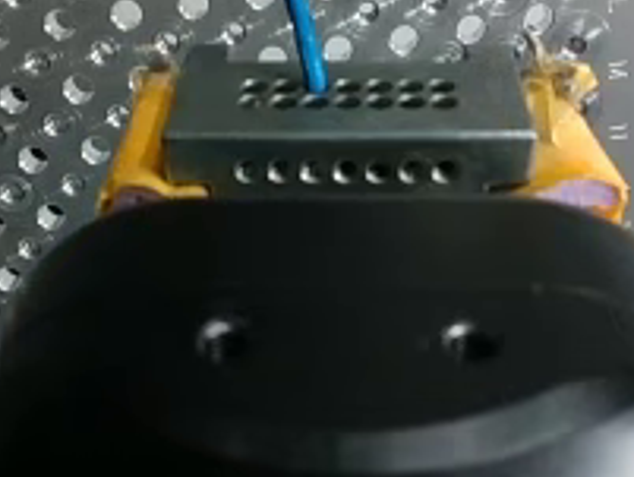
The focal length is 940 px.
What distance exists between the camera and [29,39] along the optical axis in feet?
0.92

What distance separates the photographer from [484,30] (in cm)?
28.3

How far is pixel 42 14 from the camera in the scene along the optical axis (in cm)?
27.8

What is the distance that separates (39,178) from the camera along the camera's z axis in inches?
11.87

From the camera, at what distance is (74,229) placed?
1.018 ft

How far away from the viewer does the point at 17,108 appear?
0.959 feet

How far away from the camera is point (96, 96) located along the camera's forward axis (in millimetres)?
290

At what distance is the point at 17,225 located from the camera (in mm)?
309

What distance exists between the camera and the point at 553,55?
0.935 ft
